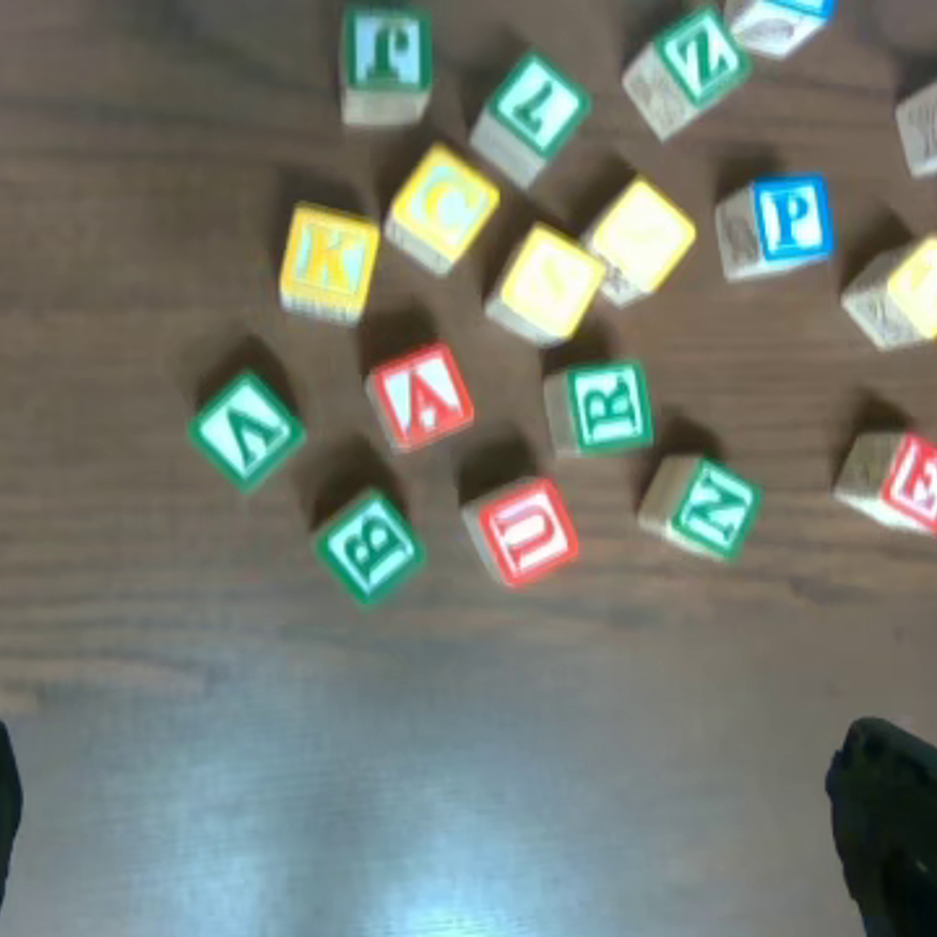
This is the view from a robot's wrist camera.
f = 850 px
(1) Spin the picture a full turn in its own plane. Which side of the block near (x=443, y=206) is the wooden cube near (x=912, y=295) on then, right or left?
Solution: right
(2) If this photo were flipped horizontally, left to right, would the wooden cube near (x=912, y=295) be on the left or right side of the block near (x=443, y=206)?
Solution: left
